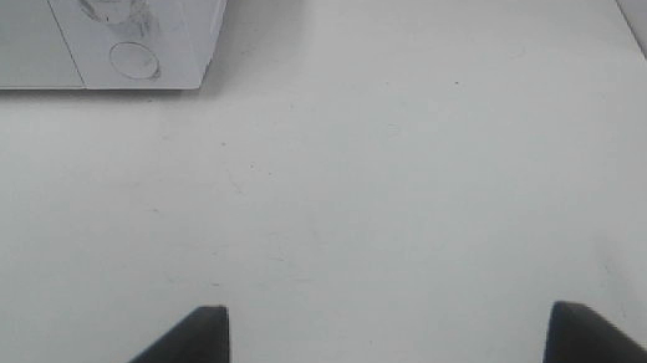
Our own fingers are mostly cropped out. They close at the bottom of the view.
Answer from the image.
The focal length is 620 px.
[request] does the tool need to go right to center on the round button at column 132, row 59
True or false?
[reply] false
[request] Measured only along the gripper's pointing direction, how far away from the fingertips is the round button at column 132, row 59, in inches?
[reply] 15.5in
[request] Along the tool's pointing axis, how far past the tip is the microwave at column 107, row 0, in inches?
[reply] 13.8in
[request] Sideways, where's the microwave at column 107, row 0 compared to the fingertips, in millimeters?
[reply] 185mm left
